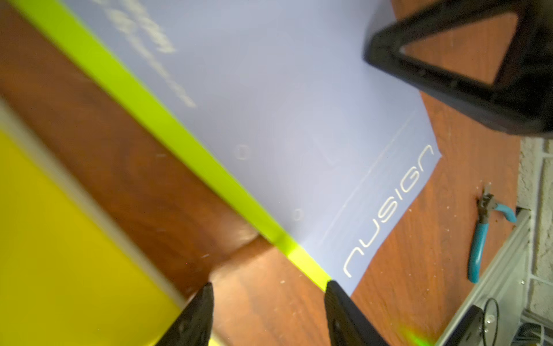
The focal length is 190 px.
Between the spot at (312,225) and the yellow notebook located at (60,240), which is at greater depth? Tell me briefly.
Looks like the spot at (312,225).
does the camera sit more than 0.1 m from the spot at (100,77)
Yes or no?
no
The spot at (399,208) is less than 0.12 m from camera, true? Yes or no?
no
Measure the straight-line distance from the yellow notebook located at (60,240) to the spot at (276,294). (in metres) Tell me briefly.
0.107 m or so.
